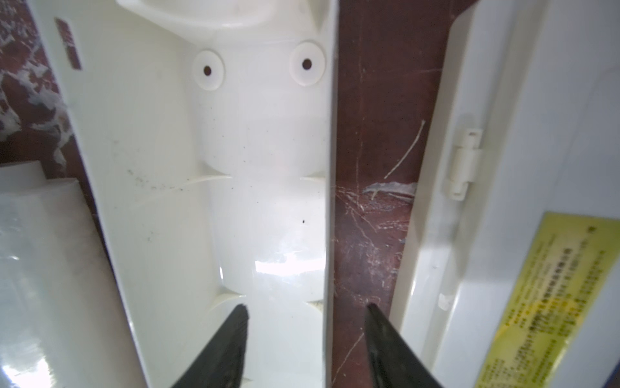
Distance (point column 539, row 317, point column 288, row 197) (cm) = 13
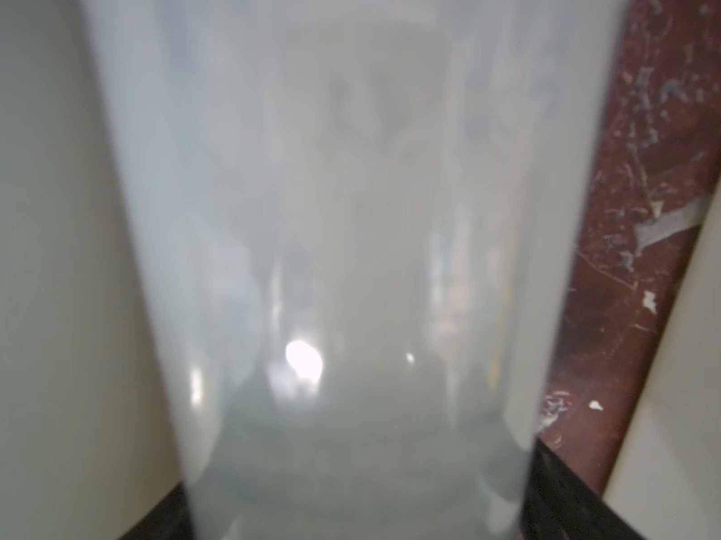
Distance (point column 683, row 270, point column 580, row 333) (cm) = 4
